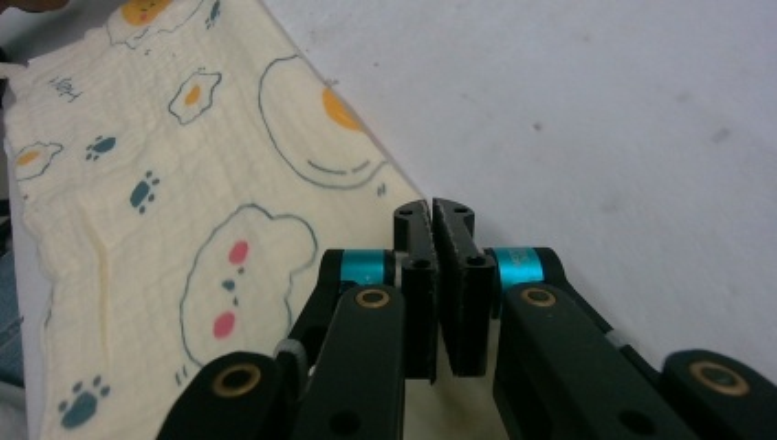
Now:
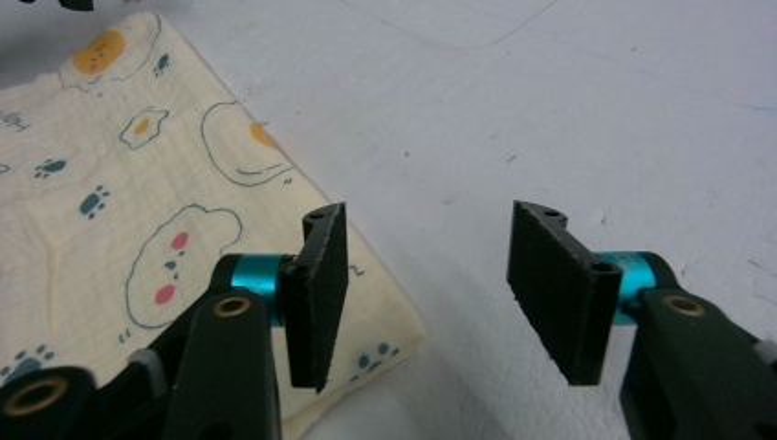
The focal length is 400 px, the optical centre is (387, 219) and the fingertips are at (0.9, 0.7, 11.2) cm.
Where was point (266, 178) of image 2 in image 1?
[352, 183]
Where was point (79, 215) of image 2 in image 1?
[130, 209]
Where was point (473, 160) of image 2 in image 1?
[650, 136]
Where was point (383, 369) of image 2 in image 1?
out of view
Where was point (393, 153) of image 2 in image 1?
[516, 124]
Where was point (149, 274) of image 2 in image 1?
[205, 294]
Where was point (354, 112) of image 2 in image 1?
[456, 62]
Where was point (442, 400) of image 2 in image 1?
out of view
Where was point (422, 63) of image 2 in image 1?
out of view
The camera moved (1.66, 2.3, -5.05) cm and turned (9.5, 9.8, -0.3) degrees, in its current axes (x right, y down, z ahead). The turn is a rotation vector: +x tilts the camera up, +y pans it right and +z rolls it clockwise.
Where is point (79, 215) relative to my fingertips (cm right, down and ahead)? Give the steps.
In image 1: (130, 209)
Lens distortion: small
Corrected for the turn = (130, 209) rotated by (-9.5, -9.8, 0.3) degrees = (17, 277)
Disparity in x = 17 − 79 = -62 px
Pixels from centre = 17 − 387 = -370 px
Depth = (focal length × move right − pixels from centre × move ahead) ÷ disparity = (400 × 1.66 − (-370) × (-5.05)) ÷ (-62) = (664 − 1868.5) ÷ (-62) = -1204.5 ÷ (-62) = 19.4 cm
Right of the camera ≈ -15.1 cm
Down from the camera ≈ -0.2 cm
Offset = (right, down, depth) − fingertips = (-15.1, -0.2, 19.4) − (0.9, 0.7, 11.2) = (-16.0, -0.9, 8.2) cm
Is that point where the fingertips would close? no
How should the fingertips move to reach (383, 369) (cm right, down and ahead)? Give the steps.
In image 1: out of view, so can't triangulate
Estimated depth ≈ 12.7 cm
Right of the camera = (x − centre x) × depth ÷ focal length = (383 − 387) × 12.7 ÷ 400 = -0.1 cm
Down from the camera = (y − centre y) × depth ÷ focal length = (369 − 219) × 12.7 ÷ 400 = 4.8 cm
Offset = (right, down, depth) − fingertips = (-0.1, 4.8, 12.7) − (0.9, 0.7, 11.2) = (-1.0, 4.1, 1.5) cm
Is that point where the fingertips would close? no
